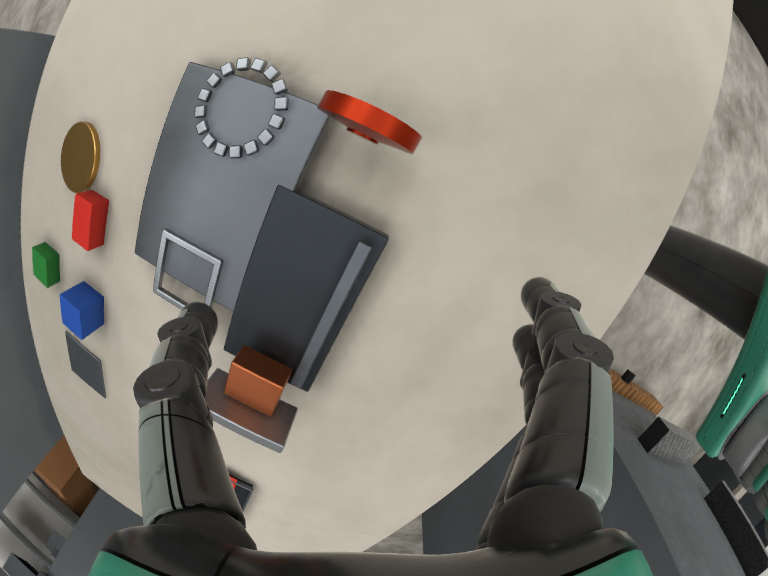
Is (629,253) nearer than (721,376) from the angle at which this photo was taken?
Yes

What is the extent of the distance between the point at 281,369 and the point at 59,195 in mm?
405

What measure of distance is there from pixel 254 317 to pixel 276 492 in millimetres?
355

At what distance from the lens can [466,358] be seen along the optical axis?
0.308 metres

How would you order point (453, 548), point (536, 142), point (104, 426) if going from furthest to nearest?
point (453, 548) > point (104, 426) > point (536, 142)

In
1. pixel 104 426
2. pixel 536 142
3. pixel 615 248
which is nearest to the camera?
pixel 536 142

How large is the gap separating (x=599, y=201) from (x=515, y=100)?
12.3cm

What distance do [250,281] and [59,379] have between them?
2.035 feet

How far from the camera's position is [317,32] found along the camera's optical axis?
0.199m

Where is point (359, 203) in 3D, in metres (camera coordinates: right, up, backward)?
(-0.020, 0.070, -0.255)

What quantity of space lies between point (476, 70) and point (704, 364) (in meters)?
2.362

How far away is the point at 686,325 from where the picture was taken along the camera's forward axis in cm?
113.6

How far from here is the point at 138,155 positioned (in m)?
0.237

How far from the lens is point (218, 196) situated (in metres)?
0.234

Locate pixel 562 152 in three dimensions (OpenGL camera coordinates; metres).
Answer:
(0.157, 0.119, -0.228)

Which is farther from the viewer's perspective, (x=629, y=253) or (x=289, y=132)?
(x=629, y=253)

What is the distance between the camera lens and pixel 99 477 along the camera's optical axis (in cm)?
55.6

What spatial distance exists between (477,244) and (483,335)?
93 millimetres

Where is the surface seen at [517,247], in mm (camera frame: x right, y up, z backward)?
(120, 36, -263)

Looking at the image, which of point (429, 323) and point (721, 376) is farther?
point (721, 376)

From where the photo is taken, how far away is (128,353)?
33.5 centimetres

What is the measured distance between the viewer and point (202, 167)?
22.5cm

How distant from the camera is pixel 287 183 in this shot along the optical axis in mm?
230
